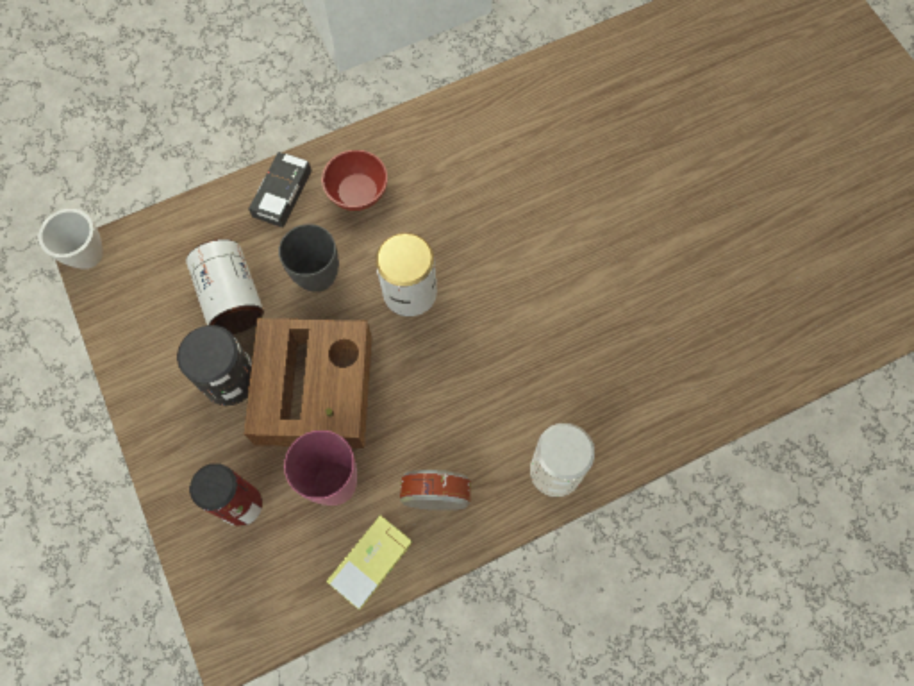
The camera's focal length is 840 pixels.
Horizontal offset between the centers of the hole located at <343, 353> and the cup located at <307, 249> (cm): 14.2
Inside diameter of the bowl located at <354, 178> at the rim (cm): 8.7
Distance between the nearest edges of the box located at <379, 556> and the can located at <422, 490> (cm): 3.0
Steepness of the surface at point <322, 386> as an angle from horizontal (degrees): 0
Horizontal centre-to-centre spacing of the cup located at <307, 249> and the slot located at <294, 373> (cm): 16.0
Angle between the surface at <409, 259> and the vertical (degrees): 90
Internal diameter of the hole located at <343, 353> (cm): 3.9
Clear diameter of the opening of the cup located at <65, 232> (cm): 6.3
